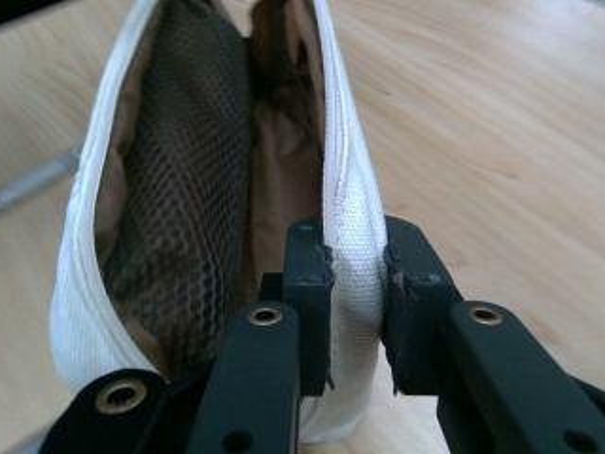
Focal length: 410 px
Question: Tell me the distance from the viewpoint to the surface at [150, 195]. I need it in mm.
Answer: 97 mm

Question: Along the viewing direction, how far away is the surface at [367, 61] in mm?
Answer: 290 mm

Question: What distance is the surface at [530, 80] from the camera at in mm?
Answer: 263 mm

Question: The surface at [416, 210] — depth in mm?
Answer: 216 mm

Question: Straight-line distance, the surface at [23, 174] to the surface at [530, 80] in mm?
Answer: 335 mm

Question: For this image, determine the depth of the surface at [522, 46]. I need it in mm.
Answer: 282 mm

Question: From where this photo was taken, how far away is the surface at [23, 174] in mm?
Answer: 269 mm

Question: Estimate the distance from the camera to the surface at [554, 127]. I need it in mm.
Answer: 238 mm

